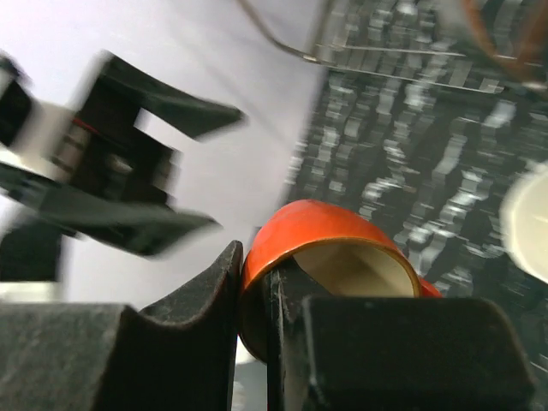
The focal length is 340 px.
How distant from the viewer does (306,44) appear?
0.665m

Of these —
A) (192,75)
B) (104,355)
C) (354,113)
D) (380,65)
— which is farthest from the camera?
(192,75)

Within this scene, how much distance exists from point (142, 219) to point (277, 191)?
56.2 centimetres

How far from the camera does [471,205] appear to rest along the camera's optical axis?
374 mm

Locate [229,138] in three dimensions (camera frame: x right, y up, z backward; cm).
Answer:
(-9.4, 14.4, -69.2)

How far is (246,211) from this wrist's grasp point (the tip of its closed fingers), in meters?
0.637

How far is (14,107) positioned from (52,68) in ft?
1.263

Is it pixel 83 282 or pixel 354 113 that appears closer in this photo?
pixel 354 113

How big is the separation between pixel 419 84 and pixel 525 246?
0.305 meters

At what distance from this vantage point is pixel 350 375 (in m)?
0.030

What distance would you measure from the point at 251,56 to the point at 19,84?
47.2 centimetres

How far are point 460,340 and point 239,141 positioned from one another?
0.694 metres

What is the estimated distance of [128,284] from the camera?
0.753m

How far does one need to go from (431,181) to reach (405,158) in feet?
0.185

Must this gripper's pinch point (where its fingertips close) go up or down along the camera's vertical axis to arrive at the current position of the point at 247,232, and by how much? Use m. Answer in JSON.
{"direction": "down", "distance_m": 0.040}

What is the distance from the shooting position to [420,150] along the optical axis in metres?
0.443

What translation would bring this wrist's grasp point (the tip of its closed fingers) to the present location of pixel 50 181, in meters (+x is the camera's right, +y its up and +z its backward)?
(-0.150, 0.036, -0.086)

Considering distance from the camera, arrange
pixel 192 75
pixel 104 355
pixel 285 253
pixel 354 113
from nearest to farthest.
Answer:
pixel 104 355
pixel 285 253
pixel 354 113
pixel 192 75

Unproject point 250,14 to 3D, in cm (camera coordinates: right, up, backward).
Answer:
(-4.4, 35.1, -60.4)

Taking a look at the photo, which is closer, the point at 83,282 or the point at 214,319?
the point at 214,319

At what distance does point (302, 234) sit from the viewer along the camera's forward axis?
0.358 feet

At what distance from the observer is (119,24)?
540 millimetres

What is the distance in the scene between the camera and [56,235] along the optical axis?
310mm

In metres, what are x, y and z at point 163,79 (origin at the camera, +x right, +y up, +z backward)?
(-0.199, 0.231, -0.598)

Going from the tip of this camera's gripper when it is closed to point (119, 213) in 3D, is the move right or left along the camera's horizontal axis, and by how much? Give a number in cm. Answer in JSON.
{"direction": "left", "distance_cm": 10.2}

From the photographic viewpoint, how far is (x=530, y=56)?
10.93 inches

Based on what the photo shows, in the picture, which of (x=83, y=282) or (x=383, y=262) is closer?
(x=383, y=262)
